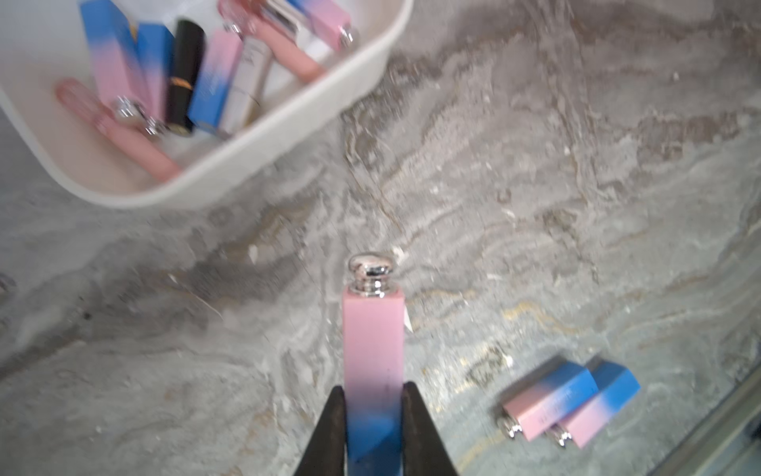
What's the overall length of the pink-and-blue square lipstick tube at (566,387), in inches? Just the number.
3.0

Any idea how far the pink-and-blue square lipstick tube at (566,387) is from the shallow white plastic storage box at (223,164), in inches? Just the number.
11.0

